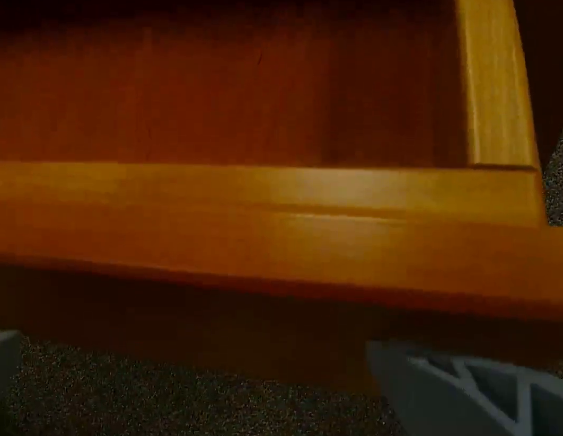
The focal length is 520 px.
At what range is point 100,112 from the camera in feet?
0.83

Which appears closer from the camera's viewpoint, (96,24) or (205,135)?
(205,135)

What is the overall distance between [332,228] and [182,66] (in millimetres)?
177

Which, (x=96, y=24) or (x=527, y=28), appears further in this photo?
(x=96, y=24)

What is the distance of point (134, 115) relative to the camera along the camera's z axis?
248 millimetres

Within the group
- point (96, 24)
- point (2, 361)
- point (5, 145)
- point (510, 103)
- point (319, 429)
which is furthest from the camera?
point (319, 429)

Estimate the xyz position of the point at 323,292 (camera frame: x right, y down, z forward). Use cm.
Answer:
(0.9, 1.5, 10.7)

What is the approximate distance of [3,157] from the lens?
0.25 metres

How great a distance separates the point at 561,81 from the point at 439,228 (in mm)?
163

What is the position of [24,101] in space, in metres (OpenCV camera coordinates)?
(-0.142, -0.065, 0.268)

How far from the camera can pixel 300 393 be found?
66.3cm

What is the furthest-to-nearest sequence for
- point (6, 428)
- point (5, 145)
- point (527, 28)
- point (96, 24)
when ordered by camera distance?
point (6, 428), point (96, 24), point (5, 145), point (527, 28)

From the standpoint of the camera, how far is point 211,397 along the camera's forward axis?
0.68 metres

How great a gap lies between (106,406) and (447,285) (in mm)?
694

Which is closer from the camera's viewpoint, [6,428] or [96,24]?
[96,24]

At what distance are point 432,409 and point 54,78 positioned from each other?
263 mm

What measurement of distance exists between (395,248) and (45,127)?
214 millimetres

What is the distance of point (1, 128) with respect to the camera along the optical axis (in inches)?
10.28

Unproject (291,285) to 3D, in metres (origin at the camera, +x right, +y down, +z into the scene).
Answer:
(0.002, 0.014, 0.108)

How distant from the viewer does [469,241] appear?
0.347 feet

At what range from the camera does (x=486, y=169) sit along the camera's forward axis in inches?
4.59

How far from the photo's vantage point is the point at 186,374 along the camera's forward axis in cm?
69.7

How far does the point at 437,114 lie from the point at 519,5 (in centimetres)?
5.4
